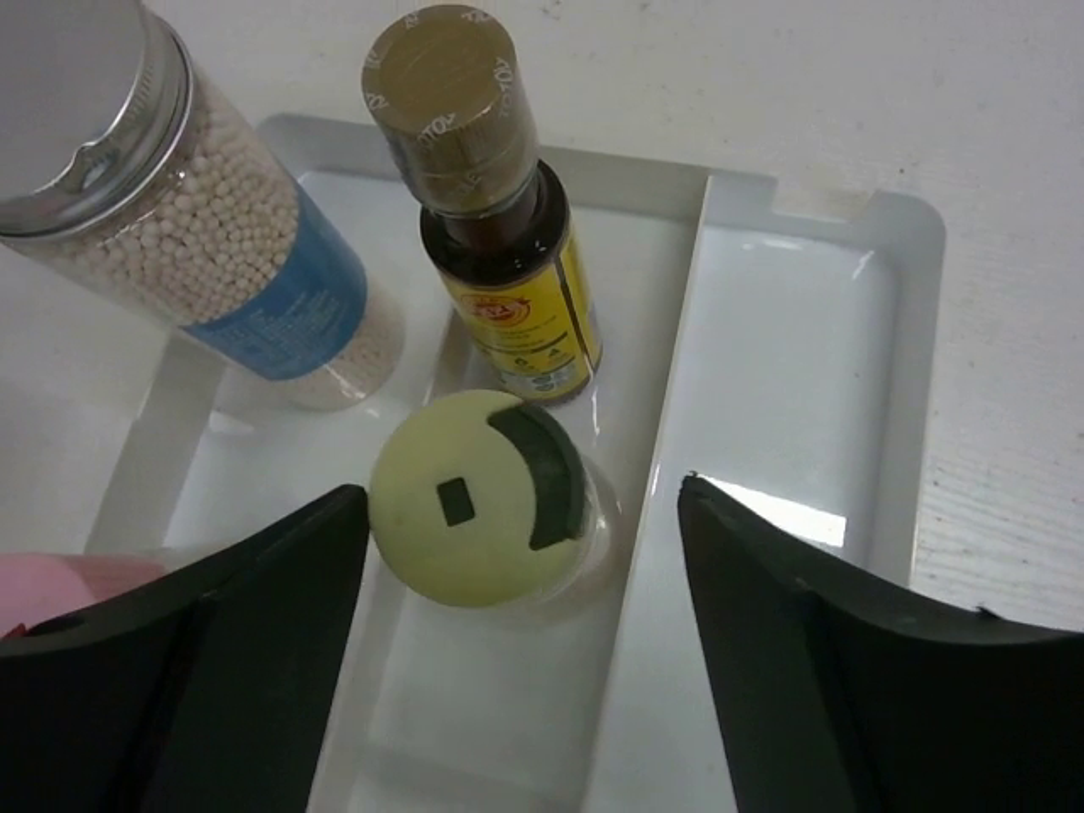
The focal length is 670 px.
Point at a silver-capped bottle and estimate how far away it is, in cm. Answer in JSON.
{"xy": [254, 271], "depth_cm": 17.3}
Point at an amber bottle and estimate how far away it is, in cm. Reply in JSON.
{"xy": [508, 288], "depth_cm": 16.1}
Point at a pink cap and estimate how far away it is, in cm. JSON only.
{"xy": [51, 576], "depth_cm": 14.7}
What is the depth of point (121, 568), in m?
0.162
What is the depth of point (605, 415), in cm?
25.3
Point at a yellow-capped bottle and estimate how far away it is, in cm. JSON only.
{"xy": [475, 500], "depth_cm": 14.2}
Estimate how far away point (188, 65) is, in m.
0.139
